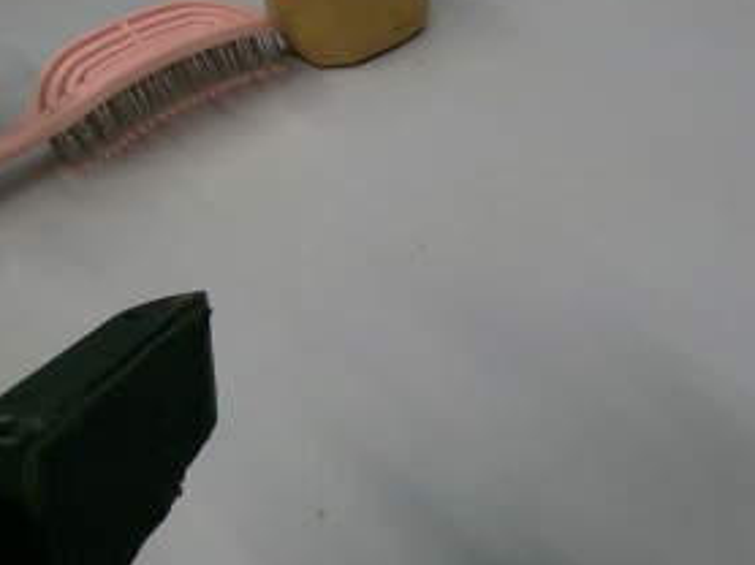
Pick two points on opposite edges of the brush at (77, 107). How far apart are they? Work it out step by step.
Actual span ≈ 5.2 cm
Opposite edges: (53, 59), (101, 156)
Span in the image = √((101 - 53)² + (156 - 59)²) = 108 px
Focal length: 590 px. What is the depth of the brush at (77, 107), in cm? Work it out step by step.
Distance = focal length · actual span / span in the image = 590 · 5.2 / 108 = 28.4 cm
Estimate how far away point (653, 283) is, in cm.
19.3
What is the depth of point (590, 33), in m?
0.30
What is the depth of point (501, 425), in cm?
16.7
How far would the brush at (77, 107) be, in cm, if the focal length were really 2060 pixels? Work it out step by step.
Distance = focal length · actual span / span in the image = 2060 · 5.2 / 108 = 99.2 cm
